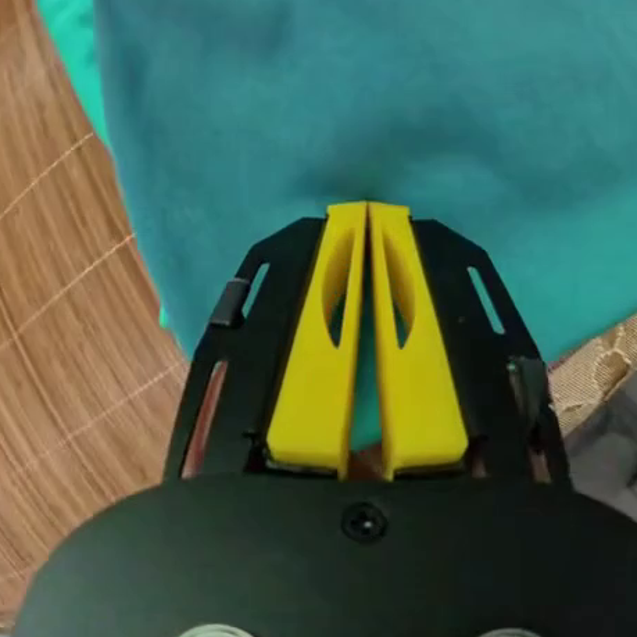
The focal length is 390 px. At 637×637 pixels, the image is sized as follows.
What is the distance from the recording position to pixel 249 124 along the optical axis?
14.9cm

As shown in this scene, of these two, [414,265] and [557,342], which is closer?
[414,265]

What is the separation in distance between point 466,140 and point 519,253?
0.054m

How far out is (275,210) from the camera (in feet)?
0.508

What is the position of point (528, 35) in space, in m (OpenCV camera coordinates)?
(0.096, -0.125, 0.129)

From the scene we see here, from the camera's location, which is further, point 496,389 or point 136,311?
point 136,311

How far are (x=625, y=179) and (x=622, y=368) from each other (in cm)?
10.9

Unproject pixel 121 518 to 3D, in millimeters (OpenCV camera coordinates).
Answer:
(-31, 33, 55)

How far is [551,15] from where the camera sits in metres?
0.127

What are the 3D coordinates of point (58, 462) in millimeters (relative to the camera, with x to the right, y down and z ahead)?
(-166, 101, 220)

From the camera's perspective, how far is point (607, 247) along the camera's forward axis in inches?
5.70

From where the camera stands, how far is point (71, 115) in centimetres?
18.9

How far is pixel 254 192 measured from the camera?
15.4 centimetres

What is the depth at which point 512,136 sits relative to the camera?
0.139m

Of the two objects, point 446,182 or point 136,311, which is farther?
point 136,311

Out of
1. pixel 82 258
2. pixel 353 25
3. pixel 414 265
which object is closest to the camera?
pixel 414 265

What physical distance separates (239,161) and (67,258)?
12.6cm

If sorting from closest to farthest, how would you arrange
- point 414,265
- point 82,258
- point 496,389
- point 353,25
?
point 496,389, point 414,265, point 353,25, point 82,258

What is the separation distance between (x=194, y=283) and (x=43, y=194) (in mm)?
132

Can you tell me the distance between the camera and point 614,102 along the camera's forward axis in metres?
0.132

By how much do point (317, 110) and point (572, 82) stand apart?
0.121 meters

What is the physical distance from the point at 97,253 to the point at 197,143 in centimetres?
9.3

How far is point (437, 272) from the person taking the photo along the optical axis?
0.095 m
